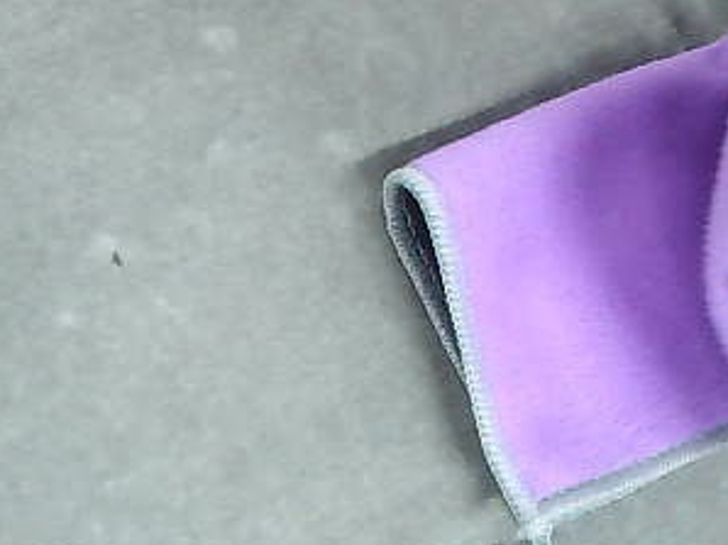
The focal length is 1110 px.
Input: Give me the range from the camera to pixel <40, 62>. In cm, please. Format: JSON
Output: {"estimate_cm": 30.3}
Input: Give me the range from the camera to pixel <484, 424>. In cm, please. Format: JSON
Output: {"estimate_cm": 31.1}
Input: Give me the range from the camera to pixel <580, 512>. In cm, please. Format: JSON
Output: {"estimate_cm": 31.7}
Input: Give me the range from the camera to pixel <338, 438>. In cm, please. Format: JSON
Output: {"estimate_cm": 31.3}
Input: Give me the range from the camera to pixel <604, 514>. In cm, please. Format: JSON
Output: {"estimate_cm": 33.7}
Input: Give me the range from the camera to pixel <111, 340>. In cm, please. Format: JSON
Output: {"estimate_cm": 29.7}
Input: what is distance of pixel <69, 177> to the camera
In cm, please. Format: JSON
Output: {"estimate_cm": 30.1}
